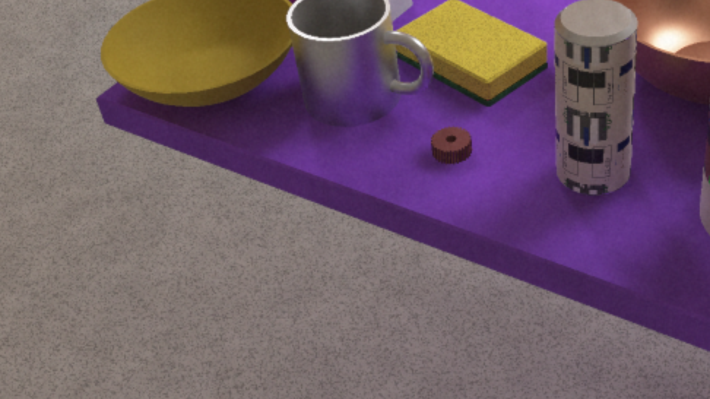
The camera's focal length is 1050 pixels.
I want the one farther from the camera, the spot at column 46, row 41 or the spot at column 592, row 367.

the spot at column 46, row 41

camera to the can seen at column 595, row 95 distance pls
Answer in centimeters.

approximately 66.1 centimetres

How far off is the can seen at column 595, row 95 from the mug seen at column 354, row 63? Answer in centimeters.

approximately 19.9 centimetres

